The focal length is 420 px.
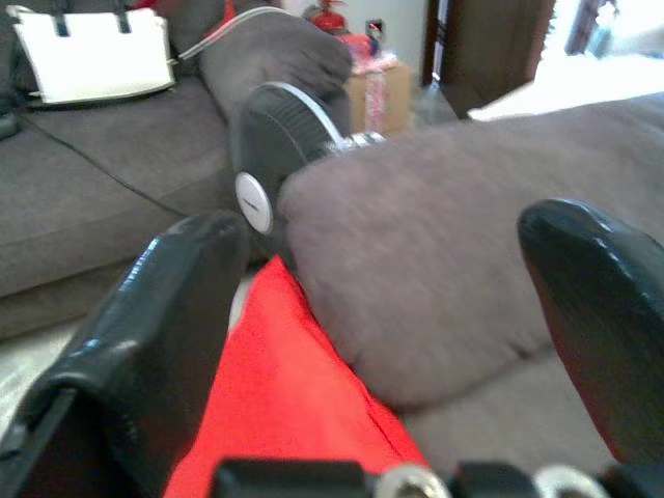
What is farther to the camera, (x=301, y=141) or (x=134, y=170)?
(x=134, y=170)

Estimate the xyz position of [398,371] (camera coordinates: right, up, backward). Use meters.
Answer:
(0.061, -0.110, -0.355)

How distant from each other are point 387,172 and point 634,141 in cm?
29.5

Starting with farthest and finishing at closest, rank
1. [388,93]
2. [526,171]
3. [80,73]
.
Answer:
[388,93]
[80,73]
[526,171]

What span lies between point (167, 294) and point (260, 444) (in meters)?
0.326

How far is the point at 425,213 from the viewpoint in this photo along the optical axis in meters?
0.380

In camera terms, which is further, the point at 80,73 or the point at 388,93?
the point at 388,93

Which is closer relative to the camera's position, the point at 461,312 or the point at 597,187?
the point at 461,312

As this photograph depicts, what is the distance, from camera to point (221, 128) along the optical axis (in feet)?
2.851

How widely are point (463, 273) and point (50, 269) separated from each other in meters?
0.821

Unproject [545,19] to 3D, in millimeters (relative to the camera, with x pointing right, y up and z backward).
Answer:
(574, 590, -1088)

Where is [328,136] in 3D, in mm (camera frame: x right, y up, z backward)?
(1, 153, -597)

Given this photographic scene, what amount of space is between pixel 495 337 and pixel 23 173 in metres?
0.858

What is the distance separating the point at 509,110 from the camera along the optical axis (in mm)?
1035

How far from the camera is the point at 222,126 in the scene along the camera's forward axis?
874mm

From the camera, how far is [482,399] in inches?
14.56

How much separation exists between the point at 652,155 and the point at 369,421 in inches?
16.54

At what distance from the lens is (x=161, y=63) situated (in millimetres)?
1005

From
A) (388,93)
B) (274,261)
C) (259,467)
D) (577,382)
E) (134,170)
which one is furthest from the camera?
(388,93)

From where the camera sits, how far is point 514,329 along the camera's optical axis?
36.8 centimetres

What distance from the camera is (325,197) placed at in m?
0.410

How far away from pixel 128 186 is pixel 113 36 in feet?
1.373

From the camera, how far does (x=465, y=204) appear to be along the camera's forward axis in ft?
1.267
